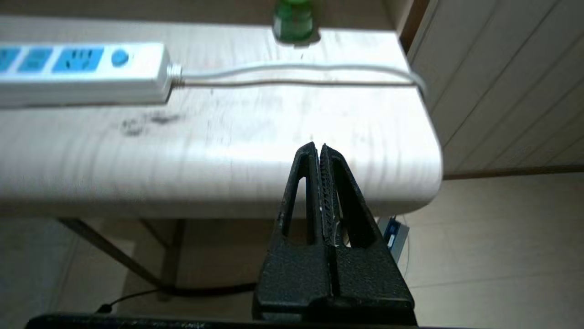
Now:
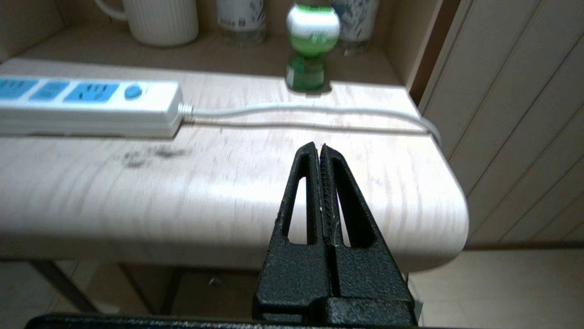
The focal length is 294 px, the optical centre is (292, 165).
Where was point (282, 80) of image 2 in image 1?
[269, 29]
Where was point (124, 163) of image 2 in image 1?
[123, 131]
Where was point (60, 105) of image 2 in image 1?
[50, 76]
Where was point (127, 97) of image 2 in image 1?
[114, 63]
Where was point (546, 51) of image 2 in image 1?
out of view
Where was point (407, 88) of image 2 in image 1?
[397, 33]
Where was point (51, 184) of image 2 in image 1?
[59, 156]
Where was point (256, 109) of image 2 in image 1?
[245, 68]
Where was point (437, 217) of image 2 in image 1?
[414, 170]
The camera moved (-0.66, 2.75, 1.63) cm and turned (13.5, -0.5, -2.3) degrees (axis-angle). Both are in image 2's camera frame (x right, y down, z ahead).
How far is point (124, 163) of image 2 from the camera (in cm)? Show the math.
Match in image 1: (123, 131)
Lens distortion: small
Corrected for the turn = (123, 131) rotated by (-13.5, 0.5, 2.3) degrees = (127, 194)
Shift in y = 194 - 163 = 31 px
Pixels from centre = 194 - 165 = 29 px
Depth = (focal length × move down - pixels from centre × move ahead) / shift = (294 × 2.75 - 29 × 1.63) / 31 = (808.5 - 47.27) / 31 = 761.23 / 31 = 24.6 cm
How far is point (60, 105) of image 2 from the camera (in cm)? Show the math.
Match in image 1: (50, 76)
Lens distortion: small
Corrected for the turn = (50, 76) rotated by (-13.5, 0.5, 2.3) degrees = (67, 139)
Shift in y = 139 - 105 = 34 px
Pixels from centre = 139 - 165 = -26 px
Depth = (focal length × move down - pixels from centre × move ahead) / shift = (294 × 2.75 - (-26) × 1.63) / 34 = (808.5 - (-42.38)) / 34 = 850.88 / 34 = 25.0 cm
